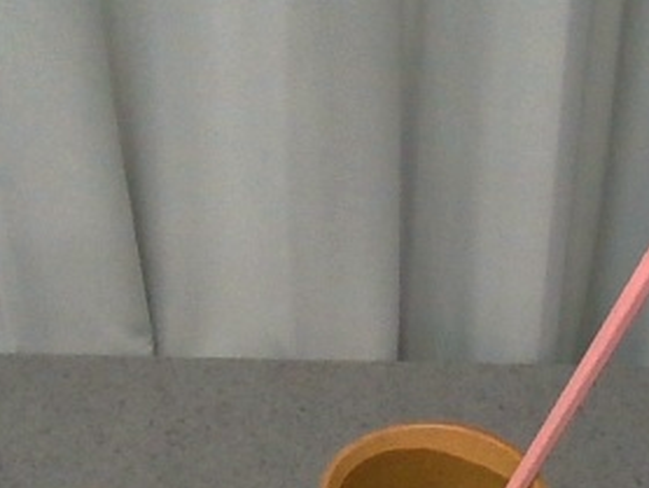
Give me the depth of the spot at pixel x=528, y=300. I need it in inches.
24.6in.
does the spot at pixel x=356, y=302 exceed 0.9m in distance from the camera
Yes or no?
No.
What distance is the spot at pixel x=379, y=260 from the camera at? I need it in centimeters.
62.1cm.
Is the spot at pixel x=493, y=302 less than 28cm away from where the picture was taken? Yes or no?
No.
